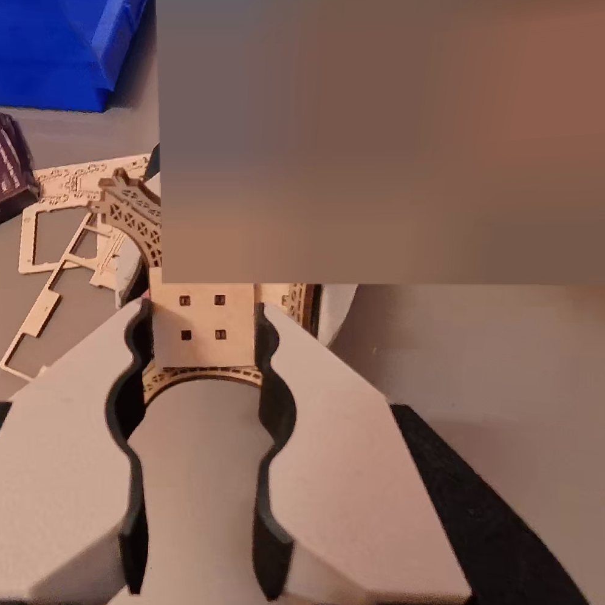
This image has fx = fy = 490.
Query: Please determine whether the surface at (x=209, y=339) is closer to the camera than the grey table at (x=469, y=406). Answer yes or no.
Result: yes
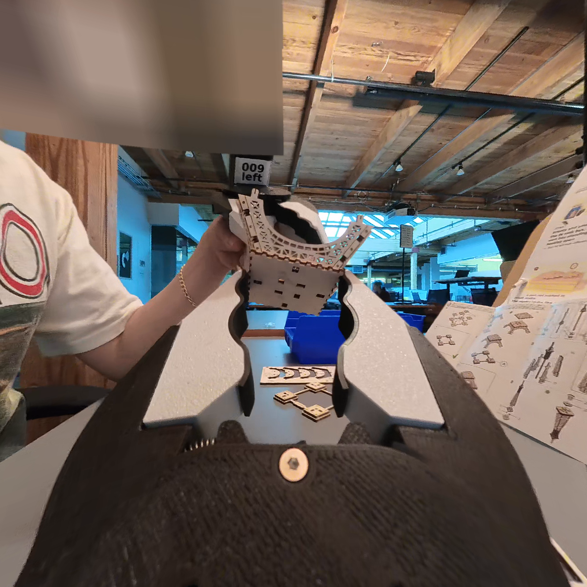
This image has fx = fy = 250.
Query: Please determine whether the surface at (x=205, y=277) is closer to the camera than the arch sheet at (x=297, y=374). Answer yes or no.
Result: yes
